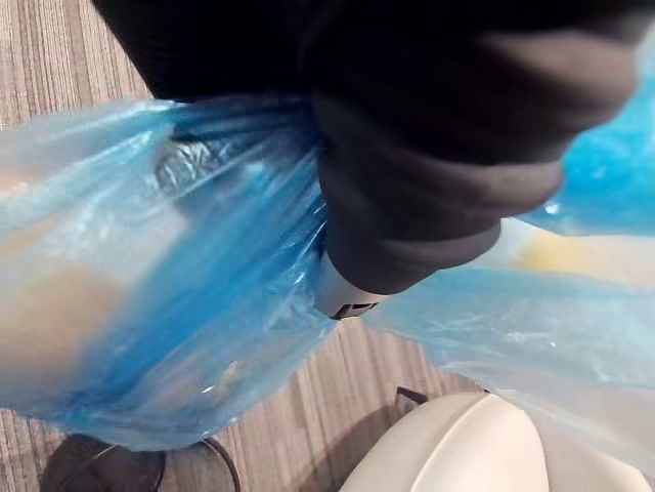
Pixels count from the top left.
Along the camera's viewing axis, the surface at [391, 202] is 0.07 m out.
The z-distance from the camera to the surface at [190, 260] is 0.11 m.
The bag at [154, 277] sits 0.11 m from the camera.
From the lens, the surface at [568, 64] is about 0.04 m away.
